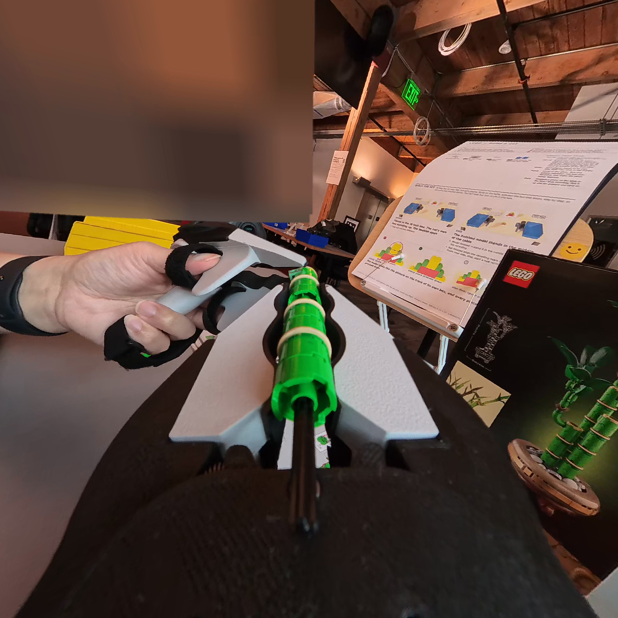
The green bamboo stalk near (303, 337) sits 8.0 centimeters from the camera.
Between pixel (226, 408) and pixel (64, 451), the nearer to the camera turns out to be pixel (226, 408).
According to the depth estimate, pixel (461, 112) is 456.0 centimeters from the camera.
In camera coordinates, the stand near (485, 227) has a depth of 43.3 centimeters.
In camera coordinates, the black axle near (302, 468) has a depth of 5.3 centimeters.
